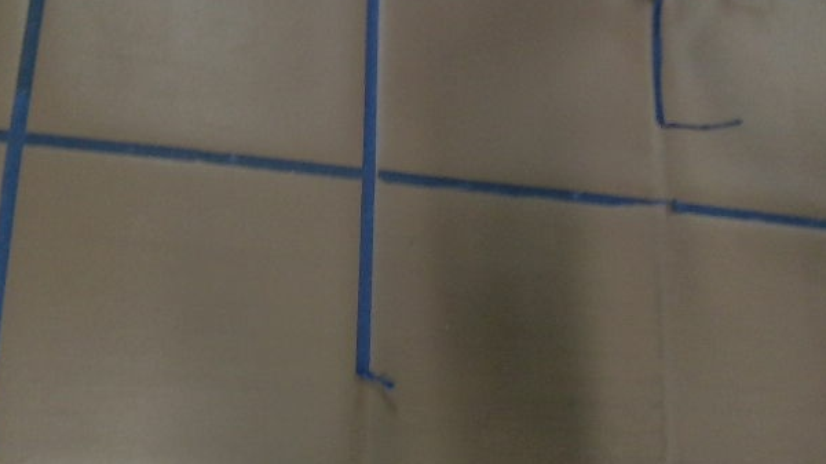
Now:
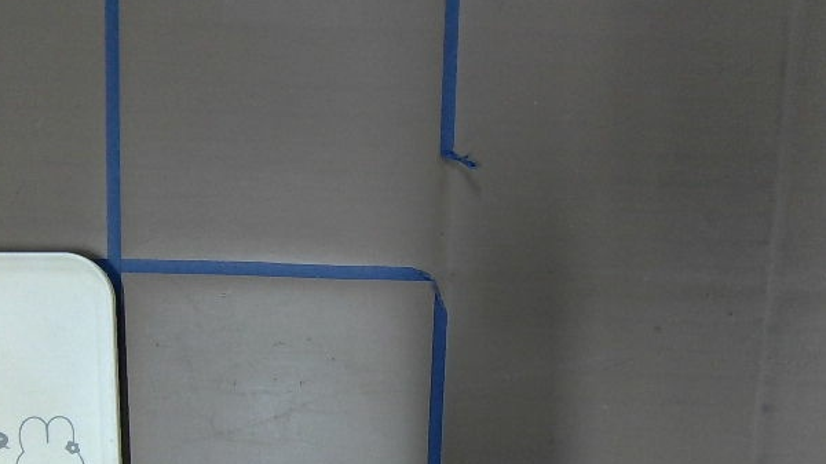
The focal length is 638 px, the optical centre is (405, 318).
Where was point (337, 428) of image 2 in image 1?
out of view
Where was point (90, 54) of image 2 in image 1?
out of view
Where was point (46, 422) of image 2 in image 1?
out of view
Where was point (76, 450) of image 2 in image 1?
out of view
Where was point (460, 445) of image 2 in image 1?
out of view
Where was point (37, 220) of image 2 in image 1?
out of view
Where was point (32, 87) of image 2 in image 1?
out of view
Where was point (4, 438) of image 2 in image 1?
out of view
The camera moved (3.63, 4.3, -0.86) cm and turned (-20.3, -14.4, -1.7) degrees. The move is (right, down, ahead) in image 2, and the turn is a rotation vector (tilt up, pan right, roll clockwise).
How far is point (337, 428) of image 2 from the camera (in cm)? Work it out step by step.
Match in image 1: out of view, so can't triangulate
Depth by eye ≈ 48.0 cm
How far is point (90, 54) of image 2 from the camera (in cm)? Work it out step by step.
Match in image 1: out of view, so can't triangulate
Depth by eye ≈ 45.4 cm
